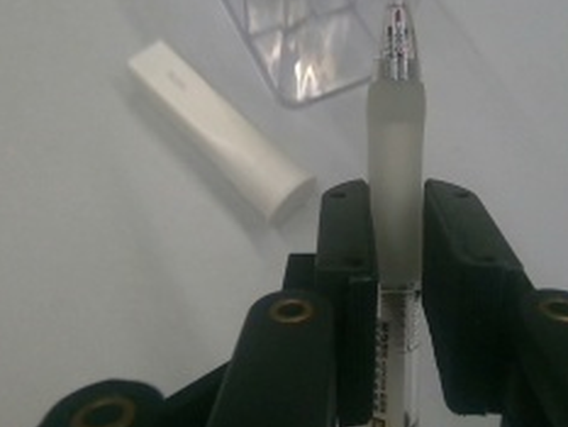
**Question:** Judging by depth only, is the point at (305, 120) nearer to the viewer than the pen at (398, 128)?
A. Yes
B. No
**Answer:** B

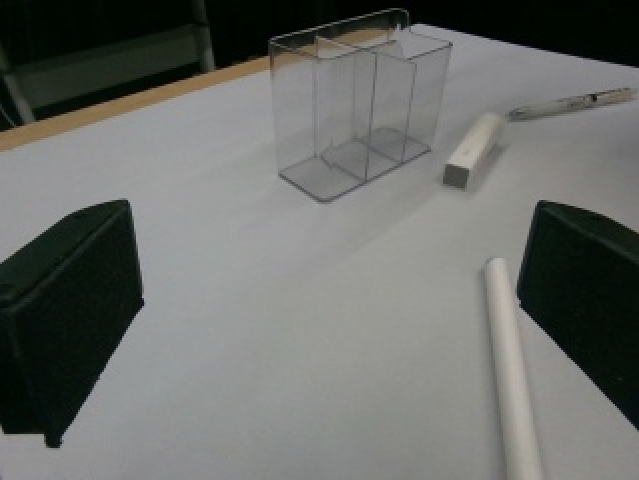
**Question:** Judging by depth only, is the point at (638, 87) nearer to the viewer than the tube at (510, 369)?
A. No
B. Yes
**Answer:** A

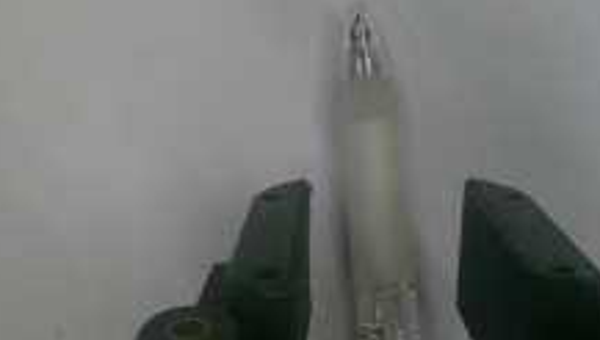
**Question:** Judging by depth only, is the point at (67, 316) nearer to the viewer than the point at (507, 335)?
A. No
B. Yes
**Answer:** A

